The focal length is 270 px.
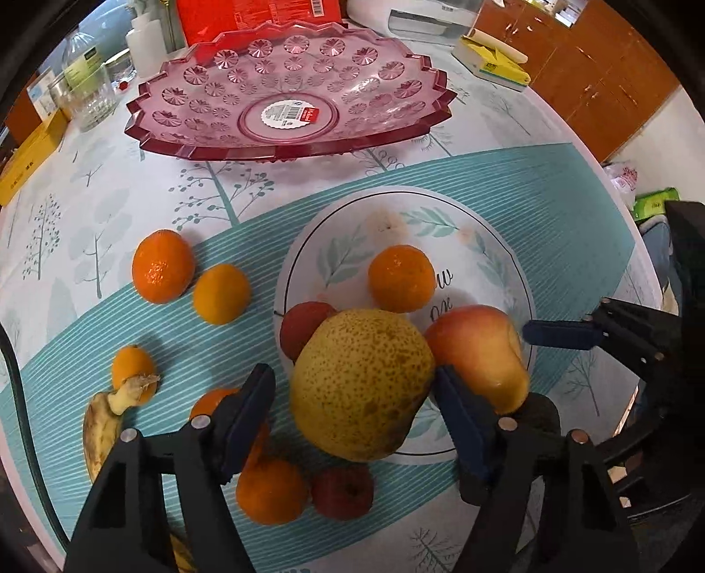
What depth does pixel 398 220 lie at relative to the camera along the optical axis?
19.4 cm

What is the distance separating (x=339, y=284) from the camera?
0.564 ft

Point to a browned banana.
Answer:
[102,423]

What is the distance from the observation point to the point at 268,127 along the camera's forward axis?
0.667ft

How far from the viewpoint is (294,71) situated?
0.728 ft

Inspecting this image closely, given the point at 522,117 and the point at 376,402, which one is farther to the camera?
the point at 522,117

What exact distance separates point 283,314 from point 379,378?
0.09 meters

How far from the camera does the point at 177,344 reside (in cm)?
14.4

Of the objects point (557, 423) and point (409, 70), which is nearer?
point (557, 423)

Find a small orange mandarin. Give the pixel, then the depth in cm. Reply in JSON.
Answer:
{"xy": [401, 278], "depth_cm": 14.3}

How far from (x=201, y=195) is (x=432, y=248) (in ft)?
0.59

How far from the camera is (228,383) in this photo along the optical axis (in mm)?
144

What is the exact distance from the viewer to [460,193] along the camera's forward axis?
0.701 ft

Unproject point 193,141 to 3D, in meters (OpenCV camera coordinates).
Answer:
(-0.117, -0.117, 0.151)

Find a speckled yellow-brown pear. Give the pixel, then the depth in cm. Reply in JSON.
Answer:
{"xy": [361, 384], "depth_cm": 9.1}

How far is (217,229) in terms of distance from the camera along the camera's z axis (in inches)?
6.72

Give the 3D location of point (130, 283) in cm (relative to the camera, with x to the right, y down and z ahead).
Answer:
(-16.0, -1.1, 14.9)

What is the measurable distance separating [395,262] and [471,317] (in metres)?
0.05

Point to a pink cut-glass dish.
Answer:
(287, 88)

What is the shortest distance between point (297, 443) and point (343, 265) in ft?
0.38
